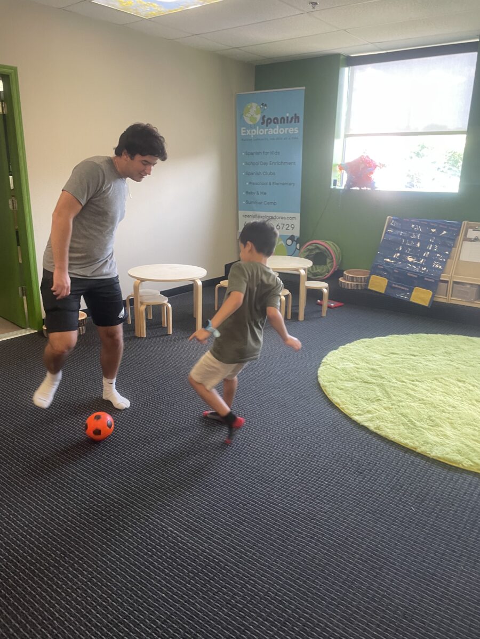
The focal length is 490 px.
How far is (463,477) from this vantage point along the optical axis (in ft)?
7.28

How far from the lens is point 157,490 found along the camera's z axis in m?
2.08

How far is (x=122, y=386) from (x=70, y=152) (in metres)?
2.13

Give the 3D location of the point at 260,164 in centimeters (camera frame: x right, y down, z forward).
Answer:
(23, -172, 541)

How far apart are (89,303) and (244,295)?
0.84m

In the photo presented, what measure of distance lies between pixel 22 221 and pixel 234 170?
2.70m

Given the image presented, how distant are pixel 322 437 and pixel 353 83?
13.5 ft

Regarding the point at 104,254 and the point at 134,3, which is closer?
the point at 104,254

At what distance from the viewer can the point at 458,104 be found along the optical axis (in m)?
4.56

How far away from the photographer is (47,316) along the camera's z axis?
2.27m

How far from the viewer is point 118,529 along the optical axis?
6.07 ft

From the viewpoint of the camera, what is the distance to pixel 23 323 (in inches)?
158

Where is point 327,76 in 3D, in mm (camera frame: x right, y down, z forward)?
(913, -2528, 5066)

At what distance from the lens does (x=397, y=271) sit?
483 cm

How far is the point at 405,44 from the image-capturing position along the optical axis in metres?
4.54

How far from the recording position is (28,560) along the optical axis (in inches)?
66.5

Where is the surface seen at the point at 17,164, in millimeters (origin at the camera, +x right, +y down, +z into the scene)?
(-1623, -1132, 3559)

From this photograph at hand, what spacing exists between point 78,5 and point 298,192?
106 inches

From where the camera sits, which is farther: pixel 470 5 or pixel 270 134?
pixel 270 134

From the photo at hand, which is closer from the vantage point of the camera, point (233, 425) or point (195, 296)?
point (233, 425)

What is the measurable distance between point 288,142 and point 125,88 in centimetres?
180

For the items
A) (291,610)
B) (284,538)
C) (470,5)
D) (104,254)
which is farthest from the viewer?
(470,5)

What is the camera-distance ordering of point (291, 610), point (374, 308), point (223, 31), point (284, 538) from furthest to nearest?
point (374, 308) > point (223, 31) > point (284, 538) > point (291, 610)
